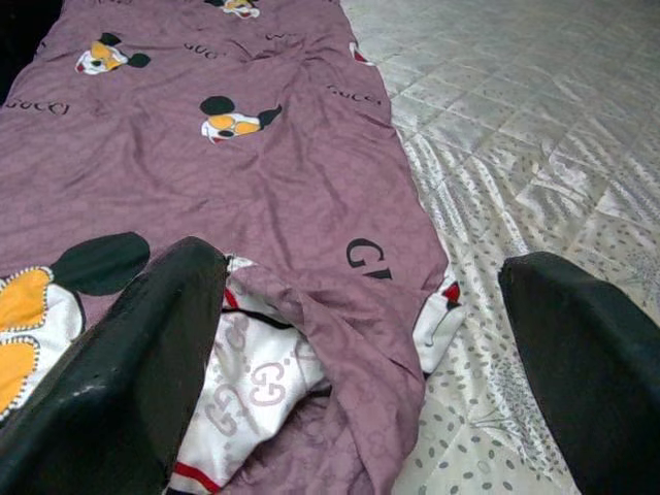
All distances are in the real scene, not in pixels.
Straight-line distance, the point at (179, 290) to the point at (461, 405): 39.0 centimeters.
The point at (165, 259) and the point at (543, 163) sit about 70.7 centimeters from each other.
Ranking the point at (377, 349) and the point at (179, 290) by depth, the farther comes out as the point at (377, 349).
The distance from the camera to the point at (105, 15) is 88.4 centimeters.
The z-distance from the camera to the point at (165, 259) is 8.6 centimeters.
When the point at (461, 405) and the point at (485, 292) are compared by camera distance, the farther is the point at (485, 292).
The distance from the camera to the point at (543, 163) is 67.1 centimeters.
Measured in 3D, the distance from the point at (377, 349) to the point at (105, 15) is 93.6 centimeters.
